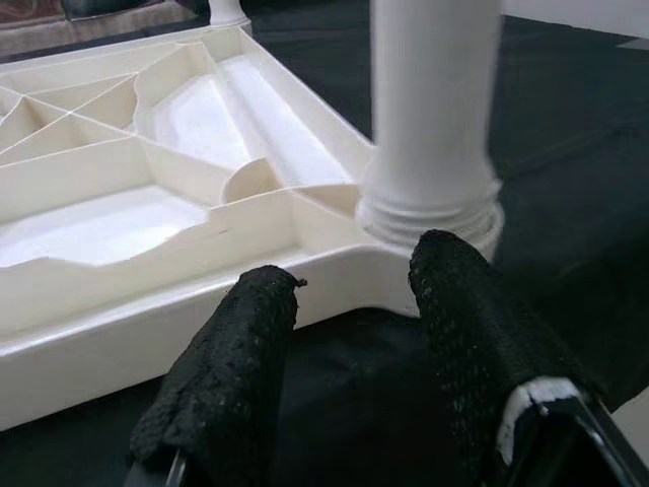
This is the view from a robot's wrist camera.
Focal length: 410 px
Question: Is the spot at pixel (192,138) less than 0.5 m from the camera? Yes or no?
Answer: Yes.

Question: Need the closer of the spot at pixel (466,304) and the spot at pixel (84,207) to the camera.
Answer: spot at pixel (466,304)

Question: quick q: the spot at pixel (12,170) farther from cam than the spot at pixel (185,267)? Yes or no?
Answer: Yes.

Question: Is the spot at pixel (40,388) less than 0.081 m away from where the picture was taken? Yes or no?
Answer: No.

